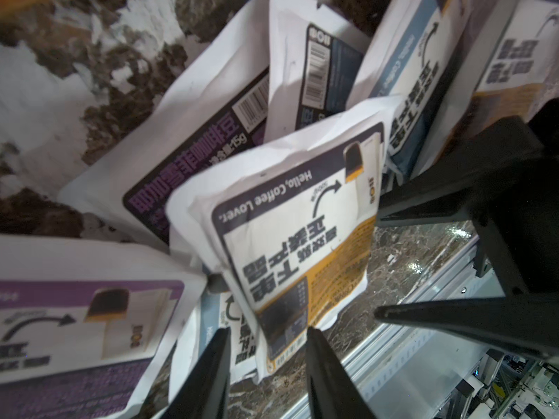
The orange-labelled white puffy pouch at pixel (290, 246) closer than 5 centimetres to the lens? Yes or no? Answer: No
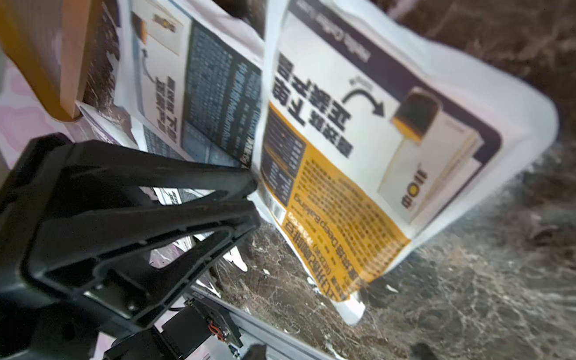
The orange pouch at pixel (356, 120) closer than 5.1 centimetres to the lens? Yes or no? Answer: No
